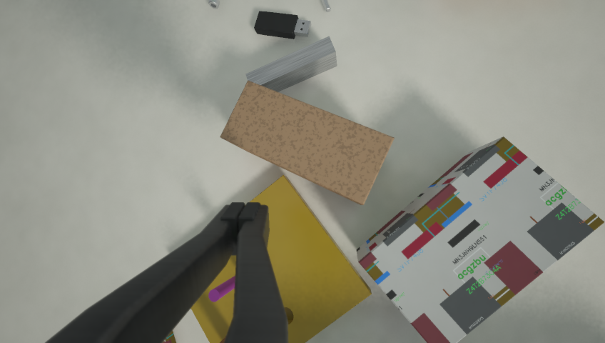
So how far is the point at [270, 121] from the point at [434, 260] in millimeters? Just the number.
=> 125
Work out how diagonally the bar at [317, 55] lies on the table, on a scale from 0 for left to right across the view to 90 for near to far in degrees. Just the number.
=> 20
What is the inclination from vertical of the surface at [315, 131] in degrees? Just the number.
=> 90
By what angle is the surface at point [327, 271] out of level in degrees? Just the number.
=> 0
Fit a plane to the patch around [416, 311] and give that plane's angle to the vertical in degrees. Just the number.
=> 90
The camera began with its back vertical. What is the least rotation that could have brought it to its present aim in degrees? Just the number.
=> 77
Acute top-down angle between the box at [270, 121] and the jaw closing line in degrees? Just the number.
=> 25
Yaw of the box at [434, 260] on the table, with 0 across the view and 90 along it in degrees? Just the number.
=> 41
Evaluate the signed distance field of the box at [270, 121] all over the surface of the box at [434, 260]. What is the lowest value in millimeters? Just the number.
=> 22
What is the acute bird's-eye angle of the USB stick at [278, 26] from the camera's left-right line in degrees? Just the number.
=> 16
